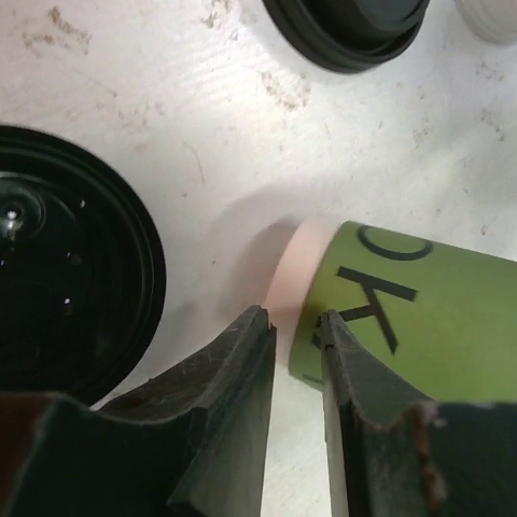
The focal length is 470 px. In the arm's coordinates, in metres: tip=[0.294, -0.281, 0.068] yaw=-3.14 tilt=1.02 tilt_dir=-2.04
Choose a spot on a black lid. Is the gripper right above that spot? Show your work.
Black lid: pixel (348, 35)
Where the gripper would land: (217, 301)
Offset right in the image ~ 0.049 m
Offset up in the image ~ 0.115 m
Image right, in the arm's axes = (cos(yaw), sin(yaw)) = (cos(-3.14), sin(-3.14)) = (-1.000, -0.002)
Image up, in the arm's axes = (-sin(yaw), cos(yaw)) = (0.002, -1.000)
Move = offset right * image right + offset up * image up = 0.049 * (-1.000, -0.002) + 0.115 * (0.002, -1.000) = (-0.049, -0.115) m
Goal = tip + move = (0.294, -0.281) + (-0.049, -0.115) = (0.245, -0.396) m
Distance to move = sqrt((-0.049)**2 + (-0.115)**2) = 0.125 m
Lined up (within 0.02 m)? 0.125 >= 0.02, so no
